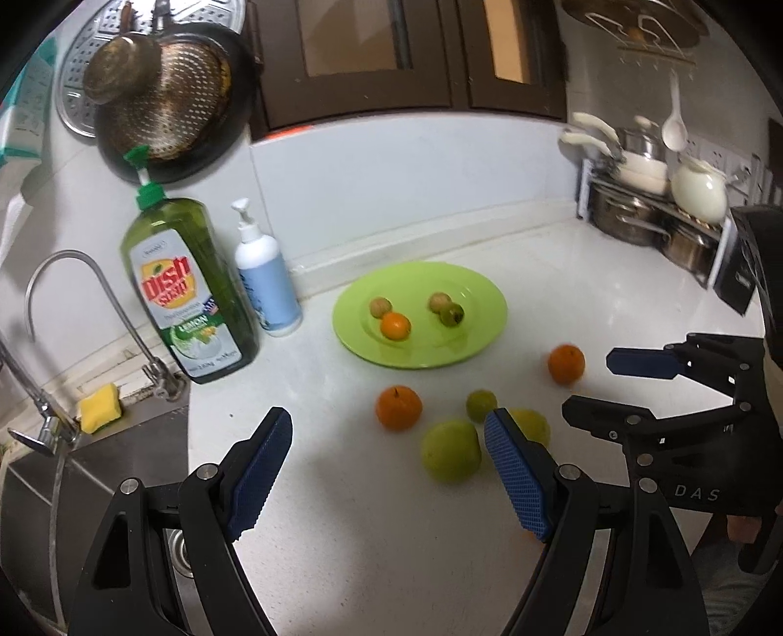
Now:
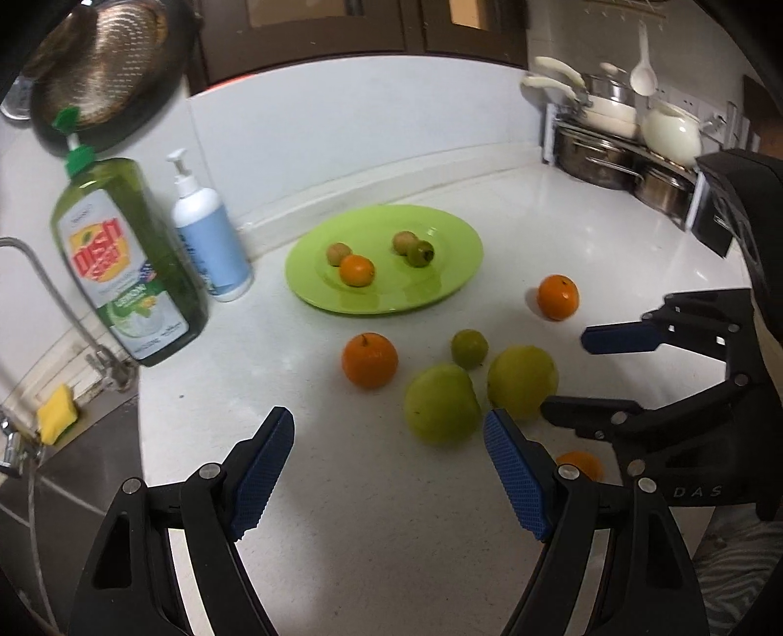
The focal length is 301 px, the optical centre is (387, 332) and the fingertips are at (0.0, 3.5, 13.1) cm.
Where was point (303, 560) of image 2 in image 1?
[323, 560]
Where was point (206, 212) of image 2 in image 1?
[266, 259]
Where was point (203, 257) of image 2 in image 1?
[259, 296]
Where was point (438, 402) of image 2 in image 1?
[448, 448]
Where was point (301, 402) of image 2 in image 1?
[337, 435]
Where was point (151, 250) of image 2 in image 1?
[213, 284]
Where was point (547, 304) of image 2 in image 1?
[556, 371]
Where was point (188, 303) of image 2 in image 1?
[241, 332]
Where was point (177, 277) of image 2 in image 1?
[233, 307]
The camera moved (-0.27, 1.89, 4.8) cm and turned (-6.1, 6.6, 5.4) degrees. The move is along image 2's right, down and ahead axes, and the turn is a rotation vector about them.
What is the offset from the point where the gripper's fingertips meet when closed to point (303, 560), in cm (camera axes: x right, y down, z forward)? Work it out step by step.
In image 1: (323, 560)
Lens distortion: too large to triangulate
Depth by eye ≈ 14.0 cm
Right of the camera ≈ -5.2 cm
Down from the camera ≈ 14.0 cm
Offset = (right, down, depth) − fingertips = (-5.2, 14.0, 14.0) − (0.0, 3.5, 13.1) = (-5.2, 10.5, 0.9) cm
Between the fingers? no
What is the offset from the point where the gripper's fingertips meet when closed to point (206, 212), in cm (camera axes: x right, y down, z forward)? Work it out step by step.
In image 1: (266, 259)
Lens distortion: too large to triangulate
Depth by eye ≈ 24.7 cm
Right of the camera ≈ -18.3 cm
Down from the camera ≈ -12.1 cm
Offset = (right, down, depth) − fingertips = (-18.3, -12.1, 24.7) − (0.0, 3.5, 13.1) = (-18.3, -15.6, 11.6) cm
Between the fingers? no
